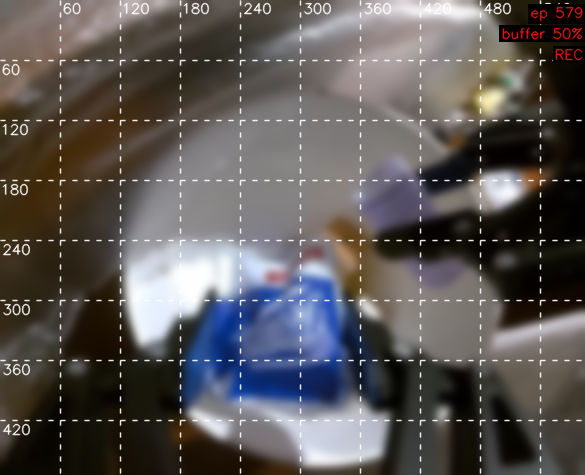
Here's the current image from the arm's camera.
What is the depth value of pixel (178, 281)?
0.179 m

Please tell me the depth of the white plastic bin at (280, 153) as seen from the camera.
0.226 m

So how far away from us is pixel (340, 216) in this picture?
0.308 m

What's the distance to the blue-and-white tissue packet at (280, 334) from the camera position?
0.085 m

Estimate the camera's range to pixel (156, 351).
0.068 m

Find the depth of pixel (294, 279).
0.097 m

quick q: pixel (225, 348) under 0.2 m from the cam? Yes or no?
yes

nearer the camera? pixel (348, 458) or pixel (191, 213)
pixel (348, 458)

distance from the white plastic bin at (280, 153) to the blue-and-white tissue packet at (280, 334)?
0.174 m

